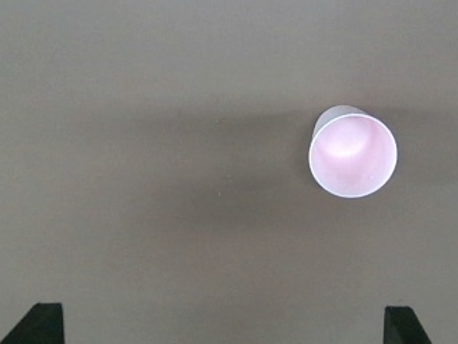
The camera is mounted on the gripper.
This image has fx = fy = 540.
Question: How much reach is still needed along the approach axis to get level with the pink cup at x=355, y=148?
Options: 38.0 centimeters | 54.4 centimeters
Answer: 38.0 centimeters

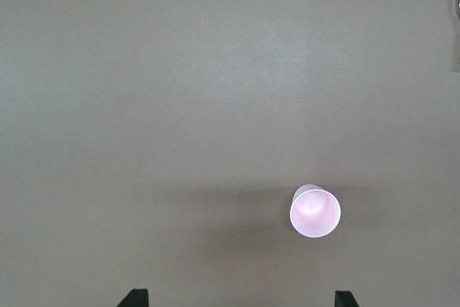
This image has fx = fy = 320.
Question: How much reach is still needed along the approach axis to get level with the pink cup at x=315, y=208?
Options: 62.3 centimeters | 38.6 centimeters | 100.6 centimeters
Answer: 38.6 centimeters

